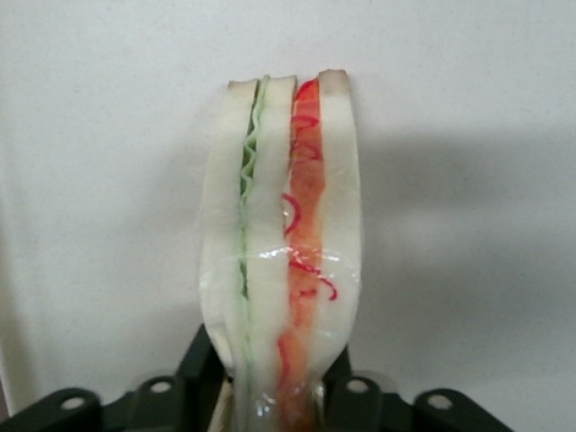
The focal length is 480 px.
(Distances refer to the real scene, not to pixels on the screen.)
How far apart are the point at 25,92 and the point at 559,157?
0.709ft

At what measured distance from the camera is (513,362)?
0.212m

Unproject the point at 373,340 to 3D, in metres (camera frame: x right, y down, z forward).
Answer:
(0.038, 0.055, 0.211)

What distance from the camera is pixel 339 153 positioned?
0.475 ft

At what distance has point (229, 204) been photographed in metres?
0.139

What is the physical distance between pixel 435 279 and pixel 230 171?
10.8 cm

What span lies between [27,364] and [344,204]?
17.1 centimetres

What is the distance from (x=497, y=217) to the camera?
0.195m

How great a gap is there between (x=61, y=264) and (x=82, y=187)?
0.036m

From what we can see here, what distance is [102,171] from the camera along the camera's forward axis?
0.644 ft

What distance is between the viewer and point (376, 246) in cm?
20.0

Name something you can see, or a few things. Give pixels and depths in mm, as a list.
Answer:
- sandwich [281,277]: 128 mm

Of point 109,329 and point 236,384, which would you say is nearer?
point 236,384

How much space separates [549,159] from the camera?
188 millimetres

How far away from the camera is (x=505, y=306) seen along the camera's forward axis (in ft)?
0.672

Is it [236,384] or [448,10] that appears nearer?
[236,384]

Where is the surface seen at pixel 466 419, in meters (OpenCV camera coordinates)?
(0.039, 0.044, 0.103)

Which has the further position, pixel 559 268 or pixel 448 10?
pixel 559 268
